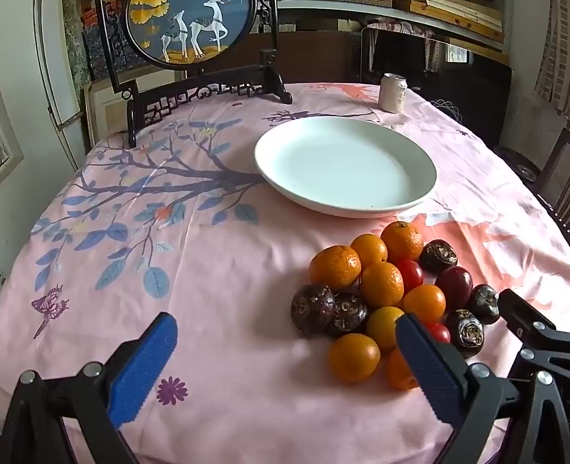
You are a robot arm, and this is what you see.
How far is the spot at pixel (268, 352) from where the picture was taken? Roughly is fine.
195 mm
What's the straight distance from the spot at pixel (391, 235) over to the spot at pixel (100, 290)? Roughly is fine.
306 mm
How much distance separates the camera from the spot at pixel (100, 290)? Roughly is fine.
232 mm
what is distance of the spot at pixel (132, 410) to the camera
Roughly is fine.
62 mm
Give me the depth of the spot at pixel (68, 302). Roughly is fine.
217 mm
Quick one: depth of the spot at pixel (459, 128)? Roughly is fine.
490 mm
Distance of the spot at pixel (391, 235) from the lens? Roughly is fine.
244 mm
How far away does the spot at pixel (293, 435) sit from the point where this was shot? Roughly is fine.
144 mm
